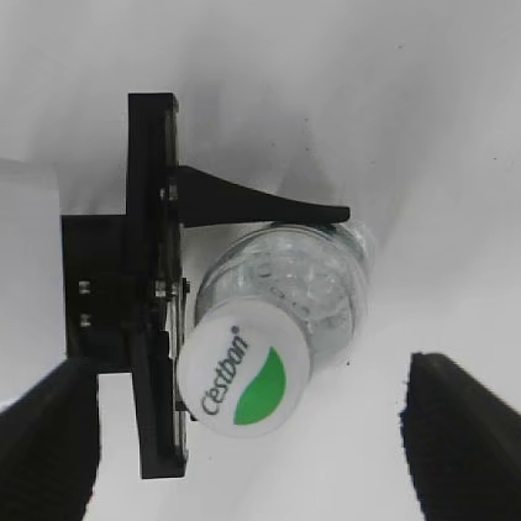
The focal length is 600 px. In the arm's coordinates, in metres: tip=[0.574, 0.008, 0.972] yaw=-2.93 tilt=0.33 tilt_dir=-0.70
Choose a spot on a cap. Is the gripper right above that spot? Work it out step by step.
Cap: at (235, 372)
Where the gripper would land: (271, 366)
Offset right in the image ≈ -0.008 m
Offset up in the image ≈ -0.001 m
Image right, in the arm's axes = (cos(yaw), sin(yaw)) = (cos(-2.93), sin(-2.93)) = (-0.978, -0.210)
Image up, in the arm's axes = (-sin(yaw), cos(yaw)) = (0.210, -0.978)
Move = offset right · image right + offset up · image up = -0.008 · (-0.978, -0.210) + (-0.001) · (0.210, -0.978) = (0.008, 0.003) m
New position = tip + move = (0.574, 0.008) + (0.008, 0.003) = (0.582, 0.011) m
Distance to move = √(0.008² + 0.003²) = 0.009 m
Lined up (within 0.02 m)? 0.009 < 0.02, so yes
